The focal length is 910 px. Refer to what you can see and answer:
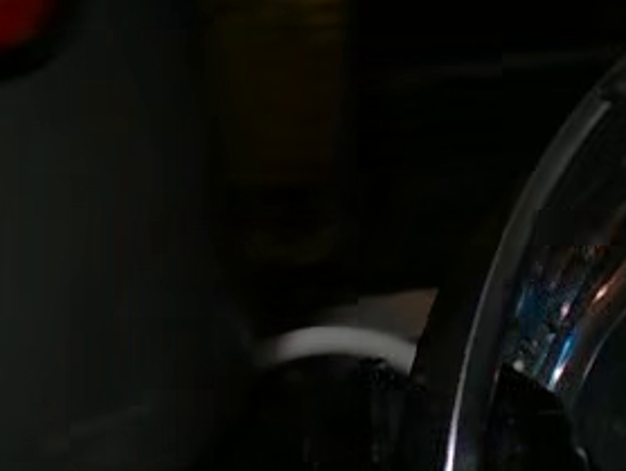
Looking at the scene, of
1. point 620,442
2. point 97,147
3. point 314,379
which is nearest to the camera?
point 620,442

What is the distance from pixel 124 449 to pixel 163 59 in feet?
0.374

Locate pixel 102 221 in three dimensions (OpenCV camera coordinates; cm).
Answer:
(-5.4, -0.3, 23.3)

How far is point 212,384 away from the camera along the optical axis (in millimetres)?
279

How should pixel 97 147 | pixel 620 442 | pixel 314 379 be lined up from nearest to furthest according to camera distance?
pixel 620 442 → pixel 97 147 → pixel 314 379

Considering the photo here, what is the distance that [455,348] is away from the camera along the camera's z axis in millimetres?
87

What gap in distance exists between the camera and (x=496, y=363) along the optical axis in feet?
0.280

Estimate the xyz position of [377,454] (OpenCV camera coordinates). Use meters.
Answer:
(0.006, 0.020, 0.079)

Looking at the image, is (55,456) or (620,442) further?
(55,456)

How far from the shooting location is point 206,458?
28.4cm

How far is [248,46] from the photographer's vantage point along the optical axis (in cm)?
37.0

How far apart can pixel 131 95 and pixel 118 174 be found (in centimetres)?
2.0

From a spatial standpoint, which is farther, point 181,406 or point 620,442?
point 181,406

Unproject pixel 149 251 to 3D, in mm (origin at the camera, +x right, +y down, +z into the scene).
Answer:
(-44, 5, 244)

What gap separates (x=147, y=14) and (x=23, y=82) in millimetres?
34

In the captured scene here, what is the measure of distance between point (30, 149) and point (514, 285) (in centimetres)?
15.6

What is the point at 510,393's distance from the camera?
3.35 inches

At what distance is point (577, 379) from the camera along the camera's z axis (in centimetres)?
12.3

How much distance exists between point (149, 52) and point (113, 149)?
1.01 inches

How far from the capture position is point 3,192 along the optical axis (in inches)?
8.66

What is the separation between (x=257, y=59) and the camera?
14.64 inches

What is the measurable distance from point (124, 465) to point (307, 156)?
0.168 metres

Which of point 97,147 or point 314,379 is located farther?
point 314,379
